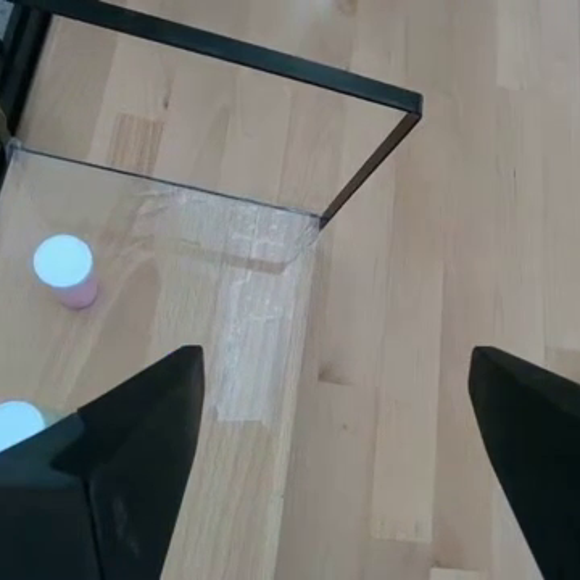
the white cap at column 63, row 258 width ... 26 millimeters
